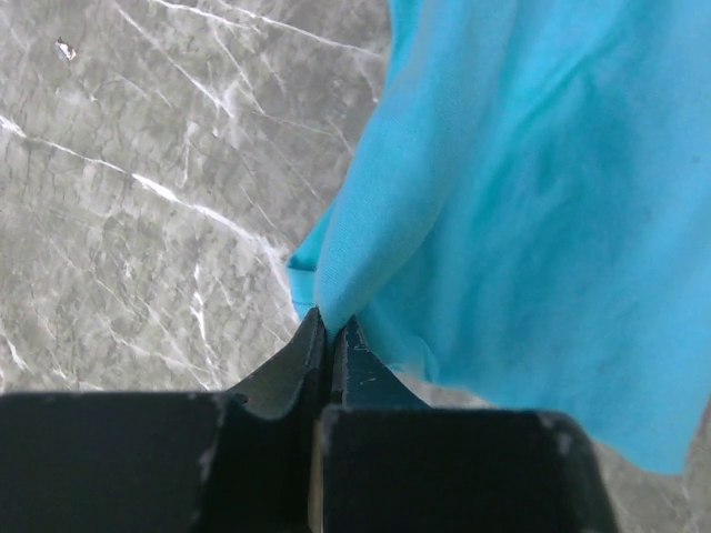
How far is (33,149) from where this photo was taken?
0.859ft

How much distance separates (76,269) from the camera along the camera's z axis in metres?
0.259

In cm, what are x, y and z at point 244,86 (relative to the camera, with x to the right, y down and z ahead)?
(-5.9, -9.9, 23.4)

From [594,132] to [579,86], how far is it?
0.021 metres

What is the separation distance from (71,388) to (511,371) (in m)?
0.254

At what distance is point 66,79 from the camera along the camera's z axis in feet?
0.838

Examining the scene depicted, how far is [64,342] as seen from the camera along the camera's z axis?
0.263 m

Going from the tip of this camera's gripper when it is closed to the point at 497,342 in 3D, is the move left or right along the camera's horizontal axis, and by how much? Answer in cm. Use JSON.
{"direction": "right", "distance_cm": 7.0}

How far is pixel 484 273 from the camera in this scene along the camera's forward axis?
195mm

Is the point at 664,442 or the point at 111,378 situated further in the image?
the point at 111,378

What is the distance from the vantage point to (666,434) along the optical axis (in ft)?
0.589

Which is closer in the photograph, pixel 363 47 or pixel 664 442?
pixel 664 442

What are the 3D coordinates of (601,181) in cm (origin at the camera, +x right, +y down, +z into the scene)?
(10.5, -3.7, 18.2)

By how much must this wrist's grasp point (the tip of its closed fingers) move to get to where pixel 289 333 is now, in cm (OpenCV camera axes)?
(-2.9, 1.7, 8.5)

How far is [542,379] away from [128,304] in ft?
0.741

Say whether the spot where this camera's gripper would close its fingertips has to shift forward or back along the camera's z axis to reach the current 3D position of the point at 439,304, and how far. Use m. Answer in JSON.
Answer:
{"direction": "forward", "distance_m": 0.046}

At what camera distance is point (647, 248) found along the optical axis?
0.178 meters

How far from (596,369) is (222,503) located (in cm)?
18.7

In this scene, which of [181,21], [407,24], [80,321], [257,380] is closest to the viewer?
[257,380]

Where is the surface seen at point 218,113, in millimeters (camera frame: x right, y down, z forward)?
(-74, -85, 237)

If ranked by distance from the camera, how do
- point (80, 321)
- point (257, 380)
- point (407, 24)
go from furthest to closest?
point (80, 321)
point (407, 24)
point (257, 380)

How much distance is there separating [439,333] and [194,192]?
15.3cm

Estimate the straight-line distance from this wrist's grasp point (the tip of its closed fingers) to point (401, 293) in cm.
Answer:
4.9

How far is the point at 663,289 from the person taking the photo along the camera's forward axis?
176 mm

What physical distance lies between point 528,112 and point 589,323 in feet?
0.310

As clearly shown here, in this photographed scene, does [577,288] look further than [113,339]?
No

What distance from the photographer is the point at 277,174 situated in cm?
23.2
